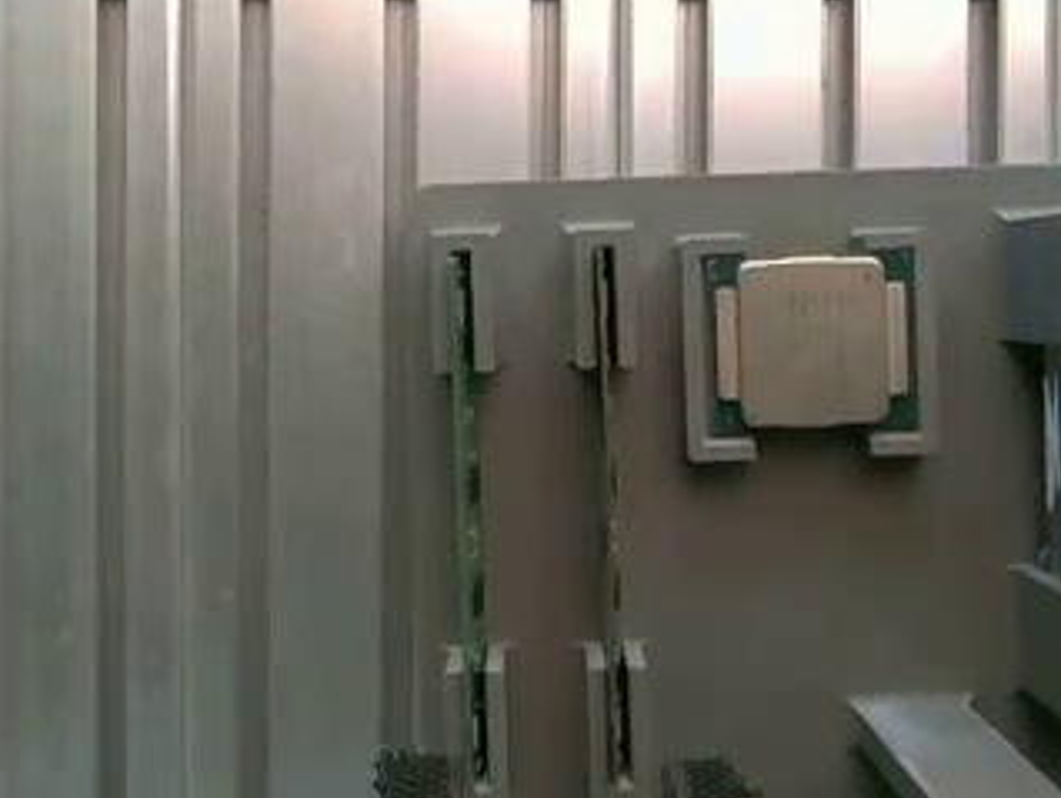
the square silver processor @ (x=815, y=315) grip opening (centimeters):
4
